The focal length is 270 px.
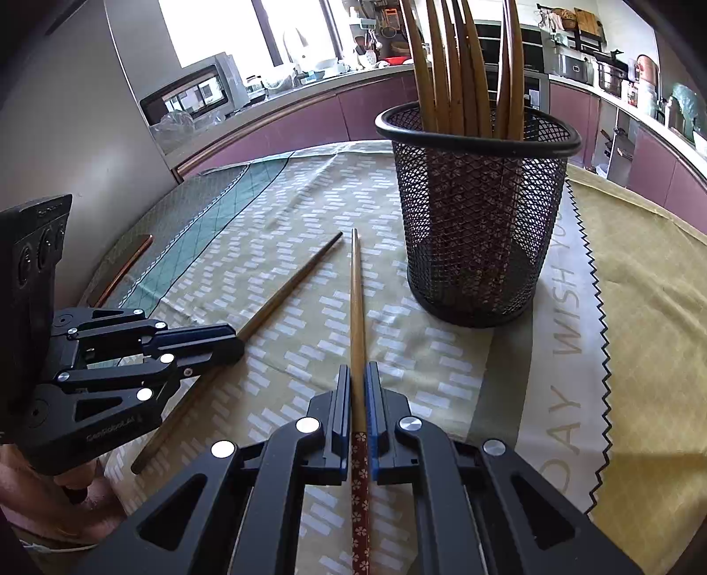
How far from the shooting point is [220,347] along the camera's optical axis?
0.14 m

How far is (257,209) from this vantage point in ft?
0.89

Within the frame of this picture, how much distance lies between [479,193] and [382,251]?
107mm

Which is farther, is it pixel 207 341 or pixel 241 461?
pixel 207 341

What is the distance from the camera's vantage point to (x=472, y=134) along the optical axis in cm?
10.6

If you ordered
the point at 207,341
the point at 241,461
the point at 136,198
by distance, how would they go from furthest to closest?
the point at 136,198 > the point at 207,341 > the point at 241,461

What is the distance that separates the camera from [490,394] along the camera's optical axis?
4.24 inches

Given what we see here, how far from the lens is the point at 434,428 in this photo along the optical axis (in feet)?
0.24

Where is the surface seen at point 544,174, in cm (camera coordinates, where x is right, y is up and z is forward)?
(6.5, 4.5, 6.8)

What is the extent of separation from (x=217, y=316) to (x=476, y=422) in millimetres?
179

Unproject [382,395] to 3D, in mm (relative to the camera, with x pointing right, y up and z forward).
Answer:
(10, -33, 96)

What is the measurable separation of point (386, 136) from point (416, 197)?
0.091 feet

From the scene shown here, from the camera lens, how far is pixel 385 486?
95mm

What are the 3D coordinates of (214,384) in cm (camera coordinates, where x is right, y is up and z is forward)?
(-8.6, -4.8, 14.6)

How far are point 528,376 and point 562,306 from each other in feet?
0.17

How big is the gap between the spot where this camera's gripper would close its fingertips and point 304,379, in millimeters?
28

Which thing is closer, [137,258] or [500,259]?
[500,259]

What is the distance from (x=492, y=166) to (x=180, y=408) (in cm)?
19.8

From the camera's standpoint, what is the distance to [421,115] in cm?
11.0

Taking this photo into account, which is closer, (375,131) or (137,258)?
(137,258)

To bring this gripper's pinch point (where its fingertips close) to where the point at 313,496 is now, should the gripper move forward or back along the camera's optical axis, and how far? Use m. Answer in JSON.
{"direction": "back", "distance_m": 0.032}

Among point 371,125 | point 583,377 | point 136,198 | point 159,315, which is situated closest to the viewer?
point 583,377

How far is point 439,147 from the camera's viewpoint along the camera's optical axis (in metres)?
0.07

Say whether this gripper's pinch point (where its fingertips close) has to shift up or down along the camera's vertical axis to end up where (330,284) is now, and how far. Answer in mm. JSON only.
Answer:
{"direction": "up", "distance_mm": 50}

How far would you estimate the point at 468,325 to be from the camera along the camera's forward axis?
0.435 feet

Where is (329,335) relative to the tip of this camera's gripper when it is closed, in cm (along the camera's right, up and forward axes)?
(-1.5, 2.0, 2.1)

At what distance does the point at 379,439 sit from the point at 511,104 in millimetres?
152
